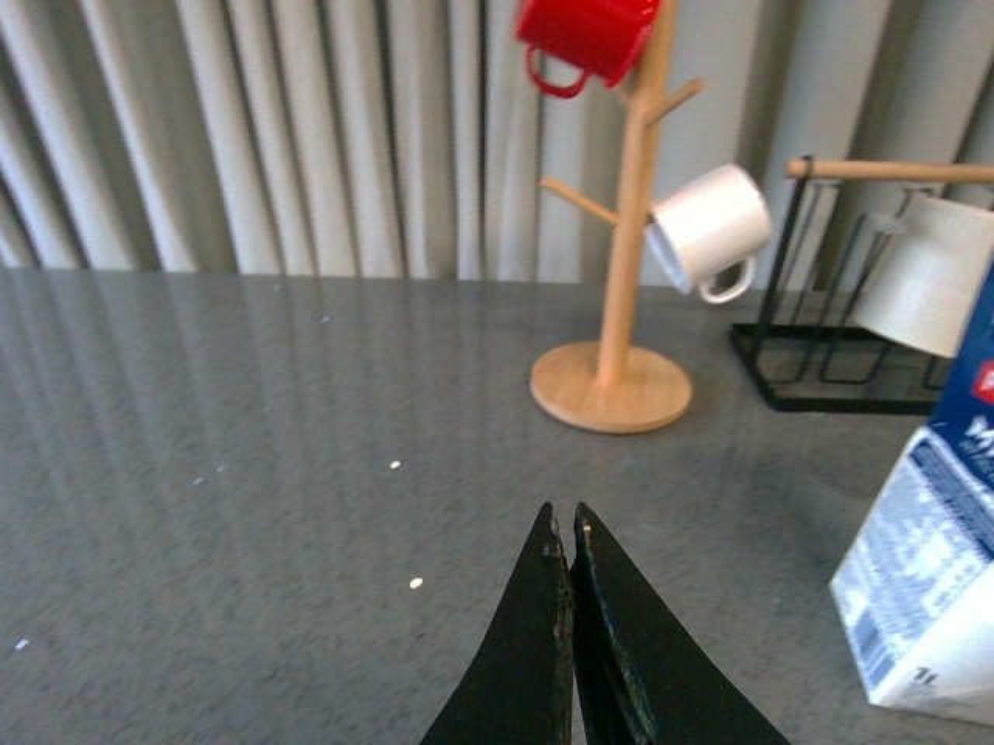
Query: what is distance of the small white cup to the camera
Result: 41.4 centimeters
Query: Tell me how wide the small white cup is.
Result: 8.7 centimeters
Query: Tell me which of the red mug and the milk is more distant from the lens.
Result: the red mug
